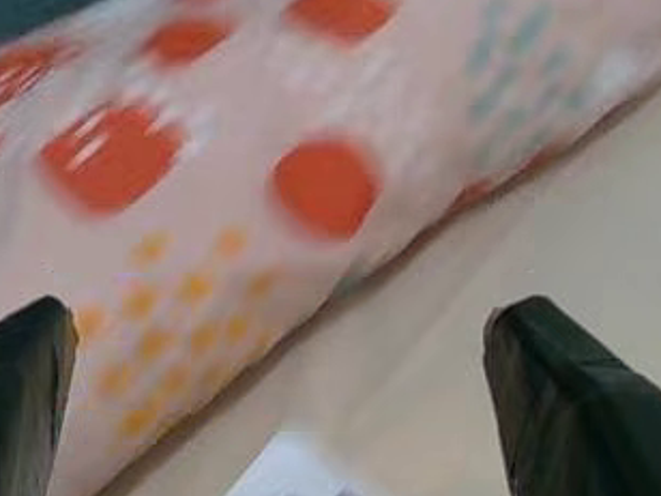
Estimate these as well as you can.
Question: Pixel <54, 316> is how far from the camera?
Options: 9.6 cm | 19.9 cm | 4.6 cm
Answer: 9.6 cm

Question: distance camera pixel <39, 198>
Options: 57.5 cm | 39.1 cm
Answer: 39.1 cm

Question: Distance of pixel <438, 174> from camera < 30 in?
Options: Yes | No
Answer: Yes

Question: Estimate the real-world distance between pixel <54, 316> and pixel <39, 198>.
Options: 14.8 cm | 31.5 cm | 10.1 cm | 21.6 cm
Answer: 31.5 cm

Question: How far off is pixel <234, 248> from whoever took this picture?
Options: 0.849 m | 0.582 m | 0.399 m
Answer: 0.399 m

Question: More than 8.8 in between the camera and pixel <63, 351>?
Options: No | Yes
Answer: No

